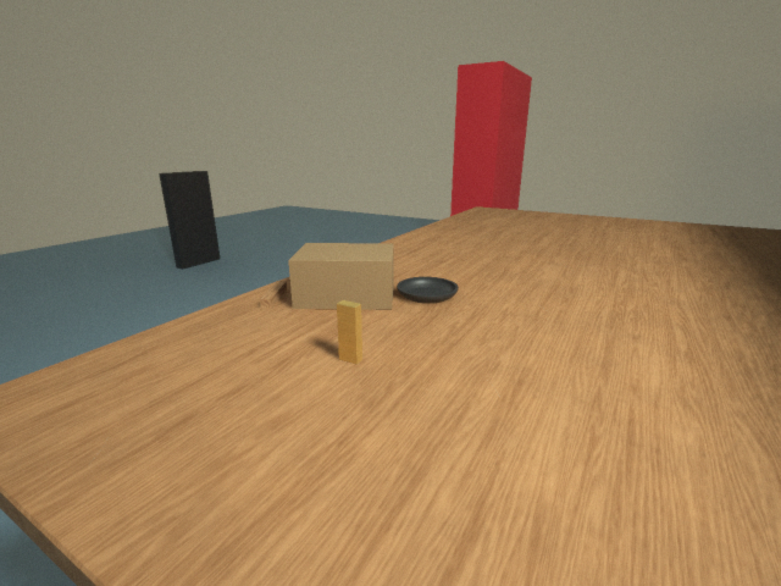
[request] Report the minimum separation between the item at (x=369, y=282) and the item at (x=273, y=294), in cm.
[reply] About 3cm
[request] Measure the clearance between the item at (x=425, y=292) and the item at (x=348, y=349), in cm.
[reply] About 18cm
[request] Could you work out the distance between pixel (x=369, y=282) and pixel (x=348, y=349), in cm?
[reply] About 16cm
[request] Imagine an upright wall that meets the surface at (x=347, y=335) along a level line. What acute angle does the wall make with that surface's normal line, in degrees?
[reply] About 90 deg
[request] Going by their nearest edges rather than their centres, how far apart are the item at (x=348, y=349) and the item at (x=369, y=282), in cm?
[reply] About 14cm
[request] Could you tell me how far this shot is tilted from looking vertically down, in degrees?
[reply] About 70 deg
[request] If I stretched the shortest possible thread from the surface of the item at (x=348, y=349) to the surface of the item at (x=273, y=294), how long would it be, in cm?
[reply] About 19cm
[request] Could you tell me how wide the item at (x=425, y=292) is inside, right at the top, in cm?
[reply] About 9cm
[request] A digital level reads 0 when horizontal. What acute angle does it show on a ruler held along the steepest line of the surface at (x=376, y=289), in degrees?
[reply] About 90 deg
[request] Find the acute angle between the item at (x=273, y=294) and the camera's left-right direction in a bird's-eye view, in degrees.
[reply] About 88 deg
